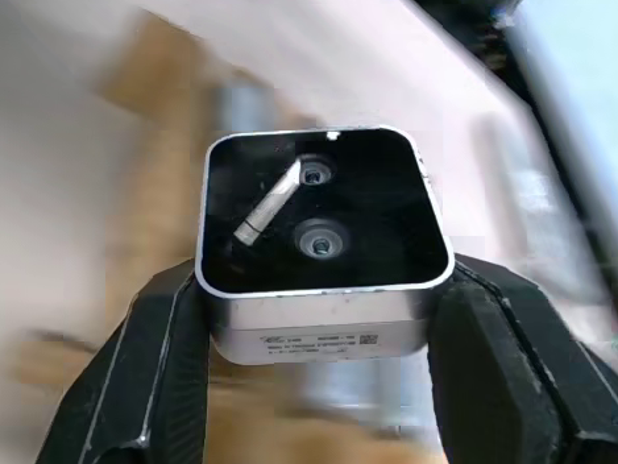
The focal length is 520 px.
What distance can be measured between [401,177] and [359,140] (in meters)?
0.013

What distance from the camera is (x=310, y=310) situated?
0.281ft

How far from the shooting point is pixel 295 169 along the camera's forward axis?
0.103 m

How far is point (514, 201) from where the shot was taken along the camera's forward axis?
0.529m

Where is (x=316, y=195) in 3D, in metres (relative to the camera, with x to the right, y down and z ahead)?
(0.001, -0.007, 0.099)

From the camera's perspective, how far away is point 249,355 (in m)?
0.095

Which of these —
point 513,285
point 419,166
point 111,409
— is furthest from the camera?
point 419,166

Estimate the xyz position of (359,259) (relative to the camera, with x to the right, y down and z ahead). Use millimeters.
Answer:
(8, 4, 89)

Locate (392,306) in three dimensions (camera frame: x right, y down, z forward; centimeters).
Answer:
(1.3, 1.2, 8.7)

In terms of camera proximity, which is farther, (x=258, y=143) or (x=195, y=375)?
(x=258, y=143)

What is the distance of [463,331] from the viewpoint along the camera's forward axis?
0.252ft

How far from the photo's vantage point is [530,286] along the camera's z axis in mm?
80

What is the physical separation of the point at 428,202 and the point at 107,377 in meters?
0.062

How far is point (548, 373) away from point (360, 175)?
51 millimetres

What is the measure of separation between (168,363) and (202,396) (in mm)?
20

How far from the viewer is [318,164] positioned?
105 mm

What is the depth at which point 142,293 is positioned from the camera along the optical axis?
83 mm

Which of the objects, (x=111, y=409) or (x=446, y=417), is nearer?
(x=111, y=409)

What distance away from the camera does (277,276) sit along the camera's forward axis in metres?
0.086

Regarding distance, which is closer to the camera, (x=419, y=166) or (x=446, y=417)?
(x=446, y=417)

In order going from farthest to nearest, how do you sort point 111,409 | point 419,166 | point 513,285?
point 419,166, point 513,285, point 111,409

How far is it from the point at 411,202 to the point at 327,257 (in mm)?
20
